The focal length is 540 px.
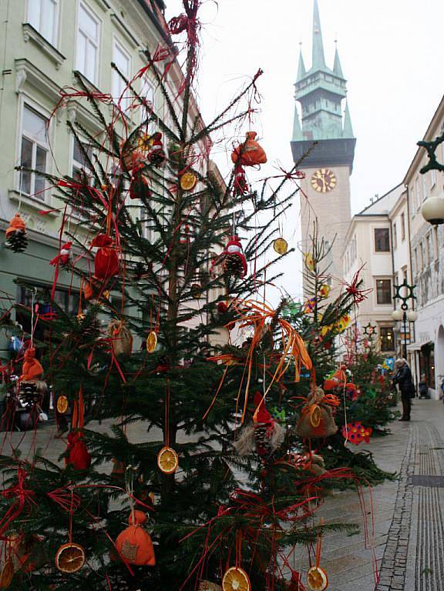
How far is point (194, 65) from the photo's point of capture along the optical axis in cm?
305

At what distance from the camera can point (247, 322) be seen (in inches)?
109

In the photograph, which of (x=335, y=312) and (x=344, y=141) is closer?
(x=335, y=312)

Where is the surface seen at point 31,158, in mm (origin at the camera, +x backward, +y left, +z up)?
(-12617, 4459, 3229)

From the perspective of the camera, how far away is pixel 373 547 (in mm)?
4109

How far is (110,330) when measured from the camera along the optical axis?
2723mm

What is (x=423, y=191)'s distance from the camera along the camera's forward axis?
2792cm

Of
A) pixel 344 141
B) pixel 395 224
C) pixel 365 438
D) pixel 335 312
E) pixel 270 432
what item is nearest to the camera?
pixel 270 432

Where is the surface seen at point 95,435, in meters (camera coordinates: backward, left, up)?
(-2.46, 0.58, -0.64)

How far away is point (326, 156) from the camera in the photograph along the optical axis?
2625 inches

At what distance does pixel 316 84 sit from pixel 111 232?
82294 millimetres

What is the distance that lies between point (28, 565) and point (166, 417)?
0.83 metres

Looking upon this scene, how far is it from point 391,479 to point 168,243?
17.1 ft

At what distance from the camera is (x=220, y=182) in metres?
3.16

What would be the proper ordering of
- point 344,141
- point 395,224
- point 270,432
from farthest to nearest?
1. point 344,141
2. point 395,224
3. point 270,432

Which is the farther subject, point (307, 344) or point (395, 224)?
point (395, 224)

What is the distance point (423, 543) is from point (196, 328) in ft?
9.18

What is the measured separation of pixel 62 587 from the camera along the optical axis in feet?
7.70

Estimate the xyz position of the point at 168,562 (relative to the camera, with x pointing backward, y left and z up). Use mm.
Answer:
(-2549, 254, -1270)

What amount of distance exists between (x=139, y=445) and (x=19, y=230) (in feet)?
6.48

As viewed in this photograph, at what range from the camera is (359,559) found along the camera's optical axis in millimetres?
3898

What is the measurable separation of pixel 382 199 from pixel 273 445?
4871 centimetres

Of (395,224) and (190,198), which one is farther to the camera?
(395,224)
